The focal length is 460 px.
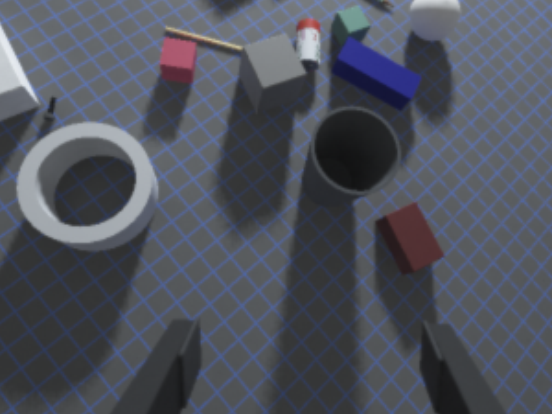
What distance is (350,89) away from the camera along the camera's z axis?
1.595 feet

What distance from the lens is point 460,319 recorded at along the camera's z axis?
0.45 meters

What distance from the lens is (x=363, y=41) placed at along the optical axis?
1.647 feet

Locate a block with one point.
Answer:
[409, 238]

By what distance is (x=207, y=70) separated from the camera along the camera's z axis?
18.42 inches

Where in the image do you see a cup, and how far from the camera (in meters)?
[350, 157], 0.443 meters

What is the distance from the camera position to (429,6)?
46.5 centimetres

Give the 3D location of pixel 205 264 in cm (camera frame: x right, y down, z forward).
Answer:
(-6.2, 5.0, 42.6)

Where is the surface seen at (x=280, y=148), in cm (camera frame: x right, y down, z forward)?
(0.7, -6.2, 46.0)

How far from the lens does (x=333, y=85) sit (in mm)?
484

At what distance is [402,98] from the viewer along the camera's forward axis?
466 mm

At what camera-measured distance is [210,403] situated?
40.3 centimetres

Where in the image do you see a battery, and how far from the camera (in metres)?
[308,45], 0.462 metres
